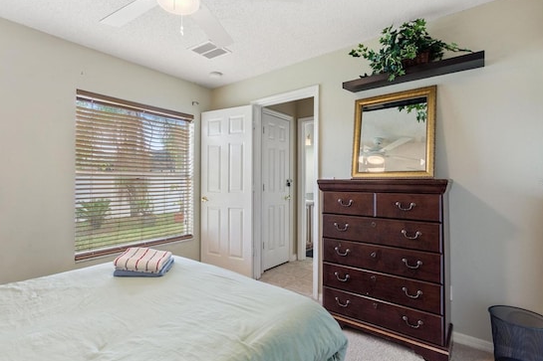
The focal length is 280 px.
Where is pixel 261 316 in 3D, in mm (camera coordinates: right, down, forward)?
(-46, 582, 1191)

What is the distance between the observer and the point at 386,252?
6.95 ft

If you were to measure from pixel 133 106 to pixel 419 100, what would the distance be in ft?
9.30

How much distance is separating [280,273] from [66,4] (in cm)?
354

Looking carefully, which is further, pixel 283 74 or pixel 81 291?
pixel 283 74

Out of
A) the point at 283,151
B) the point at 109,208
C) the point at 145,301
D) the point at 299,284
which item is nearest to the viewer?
the point at 145,301

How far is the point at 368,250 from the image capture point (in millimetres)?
2187

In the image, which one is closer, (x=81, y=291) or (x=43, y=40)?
(x=81, y=291)

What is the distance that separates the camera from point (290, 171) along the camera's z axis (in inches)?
173

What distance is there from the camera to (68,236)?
2.52 m

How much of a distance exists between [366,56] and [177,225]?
282cm

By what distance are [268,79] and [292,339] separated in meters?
2.94

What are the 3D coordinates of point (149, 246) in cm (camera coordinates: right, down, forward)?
(-141, 76, 315)

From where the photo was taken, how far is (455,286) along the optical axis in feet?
7.42

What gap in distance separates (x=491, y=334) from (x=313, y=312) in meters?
1.67

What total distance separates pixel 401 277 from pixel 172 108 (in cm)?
303

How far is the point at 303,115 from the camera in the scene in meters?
4.47

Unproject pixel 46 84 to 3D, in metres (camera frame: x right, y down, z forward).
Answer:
(-2.00, -0.86, 2.37)

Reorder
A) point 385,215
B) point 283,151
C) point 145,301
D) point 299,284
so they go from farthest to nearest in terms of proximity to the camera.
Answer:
point 283,151
point 299,284
point 385,215
point 145,301

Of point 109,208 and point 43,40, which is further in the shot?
point 109,208

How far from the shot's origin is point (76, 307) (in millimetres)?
1258

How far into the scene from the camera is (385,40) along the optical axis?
228 centimetres

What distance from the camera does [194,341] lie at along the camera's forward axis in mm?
992
